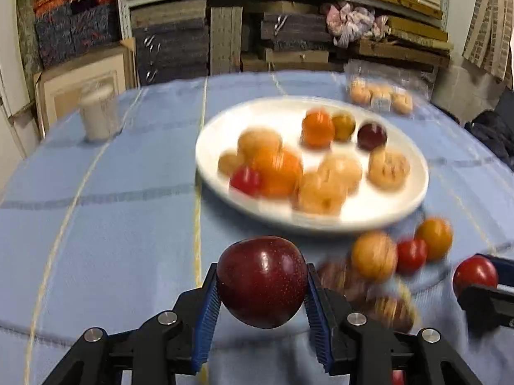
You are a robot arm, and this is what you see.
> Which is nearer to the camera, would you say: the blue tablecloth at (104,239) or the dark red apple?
dark red apple
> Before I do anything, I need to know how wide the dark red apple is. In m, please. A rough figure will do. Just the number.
0.04
